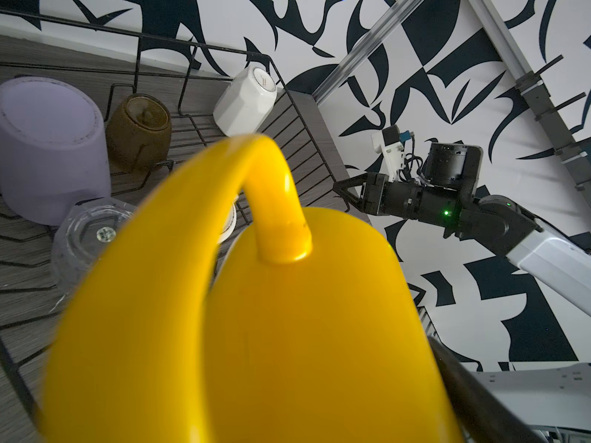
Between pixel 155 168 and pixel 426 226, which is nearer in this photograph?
pixel 155 168

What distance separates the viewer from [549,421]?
13.32 inches

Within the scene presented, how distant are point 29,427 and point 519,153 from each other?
34.12 inches

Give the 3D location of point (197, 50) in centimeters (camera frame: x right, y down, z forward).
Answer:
(-20.0, -33.0, 50.3)

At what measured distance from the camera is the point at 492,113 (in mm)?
552

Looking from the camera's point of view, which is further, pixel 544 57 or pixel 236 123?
pixel 544 57

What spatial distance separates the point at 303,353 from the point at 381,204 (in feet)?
1.223

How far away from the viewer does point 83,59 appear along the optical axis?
0.376m

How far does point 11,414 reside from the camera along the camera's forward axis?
0.778ft

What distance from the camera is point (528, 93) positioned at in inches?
19.15

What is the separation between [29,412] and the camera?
0.243 m

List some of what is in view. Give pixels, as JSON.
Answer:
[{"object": "clear glass", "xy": [87, 238]}, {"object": "yellow mug", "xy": [287, 326]}]

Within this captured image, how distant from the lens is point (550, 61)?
0.472 meters

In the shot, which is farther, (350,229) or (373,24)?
(373,24)

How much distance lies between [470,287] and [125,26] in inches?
36.83

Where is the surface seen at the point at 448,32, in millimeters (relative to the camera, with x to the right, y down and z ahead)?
(375, -433, 572)

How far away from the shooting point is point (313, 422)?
55 mm

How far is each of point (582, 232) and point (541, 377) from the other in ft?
1.120
